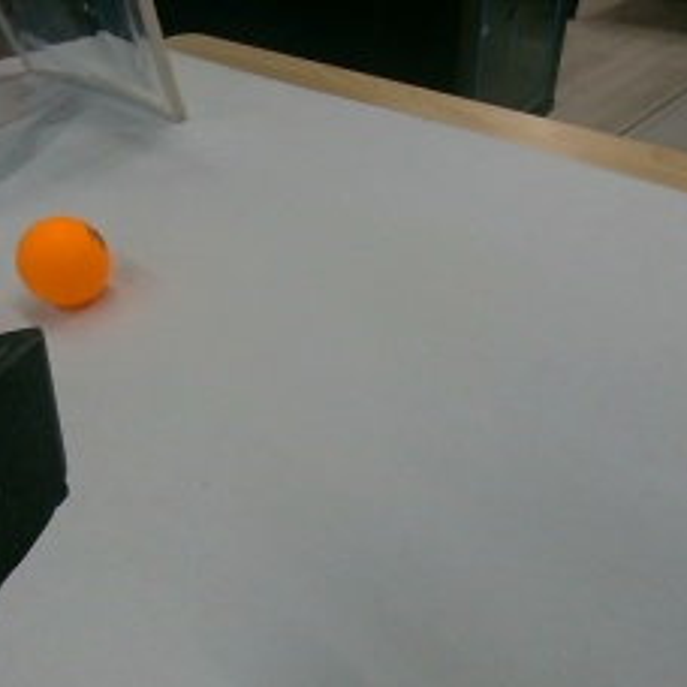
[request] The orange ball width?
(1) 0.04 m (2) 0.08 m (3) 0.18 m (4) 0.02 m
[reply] 1
